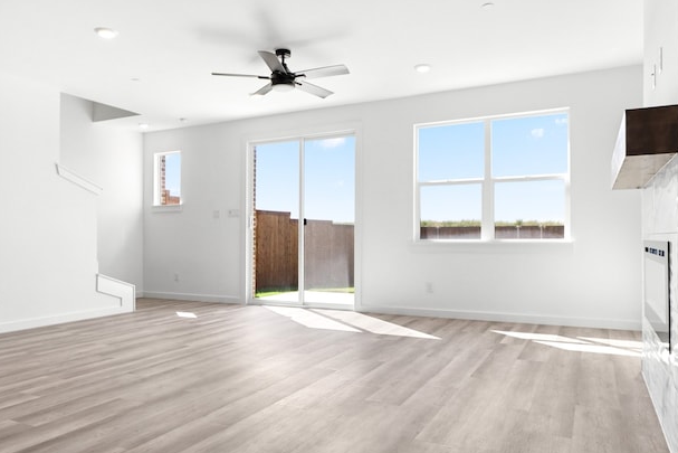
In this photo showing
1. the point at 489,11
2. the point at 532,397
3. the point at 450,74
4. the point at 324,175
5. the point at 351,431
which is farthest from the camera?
the point at 324,175

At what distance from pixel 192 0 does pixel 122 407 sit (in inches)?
109

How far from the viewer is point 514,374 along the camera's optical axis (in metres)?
3.30

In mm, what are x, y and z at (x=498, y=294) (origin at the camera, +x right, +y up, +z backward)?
(1777, -758, -5423)

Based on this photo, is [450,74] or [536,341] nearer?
[536,341]

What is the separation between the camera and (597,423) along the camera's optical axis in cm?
241

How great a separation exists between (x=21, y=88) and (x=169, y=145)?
2.59 metres

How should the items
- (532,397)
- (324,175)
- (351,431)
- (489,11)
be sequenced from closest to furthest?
1. (351,431)
2. (532,397)
3. (489,11)
4. (324,175)

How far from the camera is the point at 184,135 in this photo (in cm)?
760

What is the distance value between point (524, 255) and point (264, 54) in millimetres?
3400

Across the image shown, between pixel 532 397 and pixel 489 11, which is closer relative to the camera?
pixel 532 397

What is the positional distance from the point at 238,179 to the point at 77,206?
2.16m

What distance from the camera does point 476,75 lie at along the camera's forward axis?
5154 millimetres

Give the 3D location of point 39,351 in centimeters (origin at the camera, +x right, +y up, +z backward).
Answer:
(-248, -104, -408)

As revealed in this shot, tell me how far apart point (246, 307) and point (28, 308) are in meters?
2.53

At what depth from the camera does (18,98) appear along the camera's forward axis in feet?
17.1

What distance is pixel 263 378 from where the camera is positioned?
3.22m

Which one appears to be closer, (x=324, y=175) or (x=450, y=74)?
(x=450, y=74)

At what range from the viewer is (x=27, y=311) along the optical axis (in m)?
5.18

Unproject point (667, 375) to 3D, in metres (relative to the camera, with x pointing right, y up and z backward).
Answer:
(1.45, -0.66, -2.15)

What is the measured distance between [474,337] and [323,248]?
103 inches

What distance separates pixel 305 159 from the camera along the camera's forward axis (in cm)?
674

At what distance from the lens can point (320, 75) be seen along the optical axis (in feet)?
14.3
